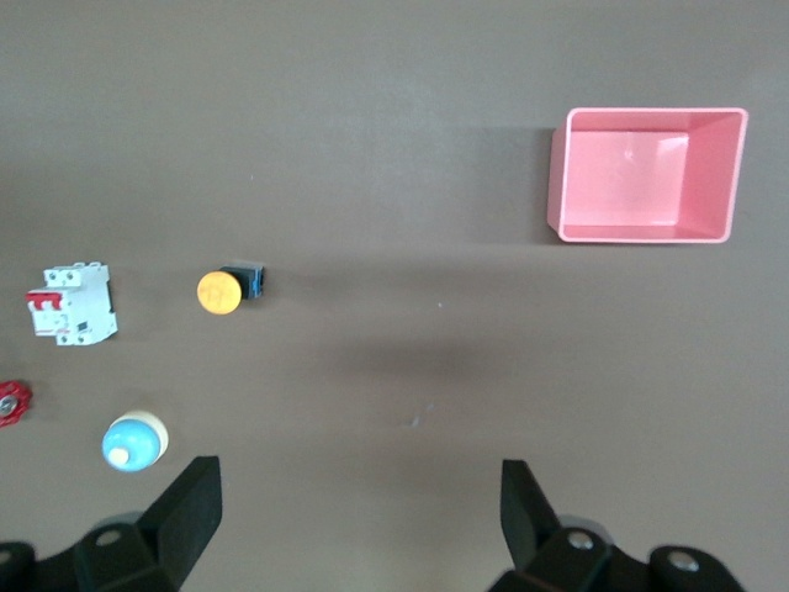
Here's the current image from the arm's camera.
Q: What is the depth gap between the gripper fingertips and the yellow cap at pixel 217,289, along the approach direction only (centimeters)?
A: 26.7 cm
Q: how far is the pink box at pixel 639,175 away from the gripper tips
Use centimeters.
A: 42.4 cm
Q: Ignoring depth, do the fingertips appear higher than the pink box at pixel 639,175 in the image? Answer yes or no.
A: no
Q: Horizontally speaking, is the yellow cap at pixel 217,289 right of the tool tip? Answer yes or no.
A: no
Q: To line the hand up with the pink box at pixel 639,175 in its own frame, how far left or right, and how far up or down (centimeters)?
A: right 24.8 cm, up 14.3 cm
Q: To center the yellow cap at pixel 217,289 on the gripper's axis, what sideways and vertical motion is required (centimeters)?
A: left 14.7 cm, up 3.7 cm
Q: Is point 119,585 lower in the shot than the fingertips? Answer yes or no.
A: yes
